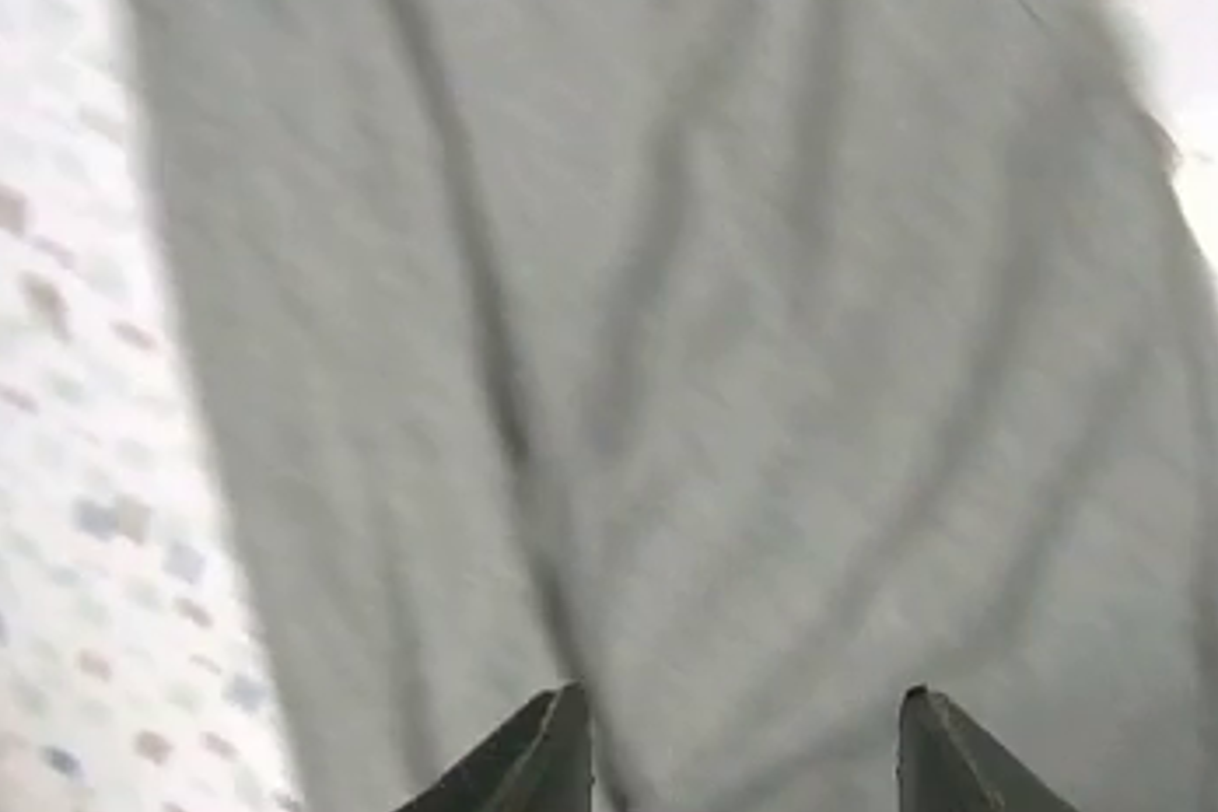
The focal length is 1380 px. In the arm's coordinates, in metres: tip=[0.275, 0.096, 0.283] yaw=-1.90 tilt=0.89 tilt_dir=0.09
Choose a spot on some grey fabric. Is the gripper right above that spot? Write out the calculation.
Grey fabric: at (698, 316)
Where the gripper would land: (1174, 544)
Error right in the picture ≈ -0.147 m
Error up in the picture ≈ 0.068 m
Picture right, in the arm's axes = (cos(yaw), sin(yaw)) = (cos(-1.90), sin(-1.90)) = (-0.323, -0.946)
Picture up, in the arm's axes = (-sin(yaw), cos(yaw)) = (0.946, -0.323)
Move = error right × picture right + error up × picture up = -0.147 × (-0.323, -0.946) + 0.068 × (0.946, -0.323) = (0.112, 0.117) m
Target = tip + move = (0.275, 0.096) + (0.112, 0.117) = (0.387, 0.213) m
Length of the move = √(0.112² + 0.117²) = 0.162 m
Lined up (within 0.02 m)? 0.162 ≥ 0.02, so no
